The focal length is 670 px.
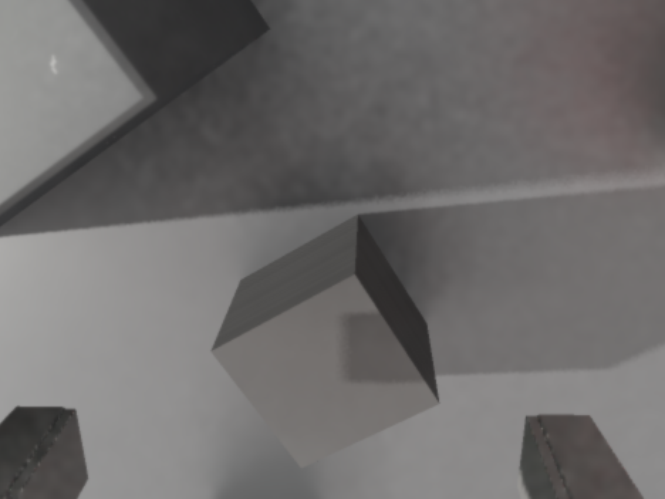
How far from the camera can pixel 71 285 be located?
0.168 meters

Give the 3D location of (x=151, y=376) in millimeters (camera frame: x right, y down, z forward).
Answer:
(-48, 33, 177)

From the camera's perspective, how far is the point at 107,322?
172 millimetres

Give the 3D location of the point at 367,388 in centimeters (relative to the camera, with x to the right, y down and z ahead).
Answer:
(0.7, 2.8, 13.6)

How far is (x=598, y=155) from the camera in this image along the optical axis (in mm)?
149

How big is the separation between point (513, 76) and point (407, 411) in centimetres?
7.4

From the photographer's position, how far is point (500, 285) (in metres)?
0.162

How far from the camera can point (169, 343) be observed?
0.568ft

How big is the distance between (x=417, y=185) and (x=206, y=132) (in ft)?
0.160

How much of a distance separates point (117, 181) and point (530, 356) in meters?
0.109

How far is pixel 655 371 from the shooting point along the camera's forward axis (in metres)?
0.169

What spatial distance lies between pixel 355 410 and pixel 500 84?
75 millimetres

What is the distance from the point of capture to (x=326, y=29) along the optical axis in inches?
5.57

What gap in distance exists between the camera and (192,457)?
18.7 centimetres
